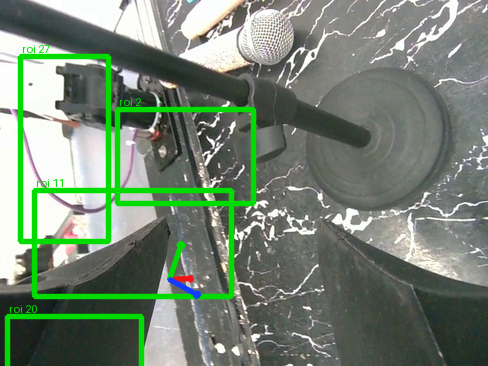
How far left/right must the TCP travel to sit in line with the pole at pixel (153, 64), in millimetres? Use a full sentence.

The sideways correction needed to align the end effector with the pole at pixel (153, 64) is 33 millimetres left.

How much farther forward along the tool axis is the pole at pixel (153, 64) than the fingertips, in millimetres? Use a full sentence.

The gripper's remaining advance to be level with the pole at pixel (153, 64) is 27 millimetres.

